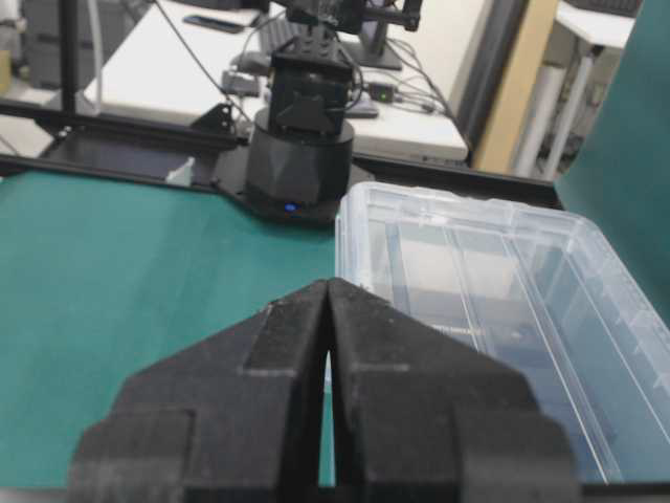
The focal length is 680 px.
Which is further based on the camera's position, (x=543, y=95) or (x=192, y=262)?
(x=543, y=95)

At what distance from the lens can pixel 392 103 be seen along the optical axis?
1.29 m

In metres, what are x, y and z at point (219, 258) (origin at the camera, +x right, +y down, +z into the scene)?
(-0.117, -0.003, 0.714)

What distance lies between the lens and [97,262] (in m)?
0.68

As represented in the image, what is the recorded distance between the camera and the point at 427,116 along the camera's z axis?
1245mm

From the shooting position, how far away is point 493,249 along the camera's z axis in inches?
21.53

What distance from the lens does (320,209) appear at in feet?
2.61

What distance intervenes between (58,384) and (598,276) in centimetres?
41.4

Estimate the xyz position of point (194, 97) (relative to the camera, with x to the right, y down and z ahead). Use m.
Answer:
(-0.229, -0.274, 1.143)

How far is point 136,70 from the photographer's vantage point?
1235 millimetres

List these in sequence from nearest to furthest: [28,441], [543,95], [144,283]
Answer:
1. [28,441]
2. [144,283]
3. [543,95]

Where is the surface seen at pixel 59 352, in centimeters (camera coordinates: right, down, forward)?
(-22.3, 7.5, 55.8)

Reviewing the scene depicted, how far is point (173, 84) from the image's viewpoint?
3.921 feet

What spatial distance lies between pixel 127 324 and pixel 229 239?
18.4cm

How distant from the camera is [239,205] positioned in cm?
82.2

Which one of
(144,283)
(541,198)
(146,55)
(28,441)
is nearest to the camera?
(28,441)

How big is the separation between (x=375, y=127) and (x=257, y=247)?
491mm

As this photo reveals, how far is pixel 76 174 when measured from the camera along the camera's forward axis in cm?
83.5

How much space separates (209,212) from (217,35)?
2.780 ft

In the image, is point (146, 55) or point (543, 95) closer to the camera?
point (146, 55)

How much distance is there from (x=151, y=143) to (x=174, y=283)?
14.19 inches

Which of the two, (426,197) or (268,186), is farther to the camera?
(268,186)

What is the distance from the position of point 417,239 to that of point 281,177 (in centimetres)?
27.8
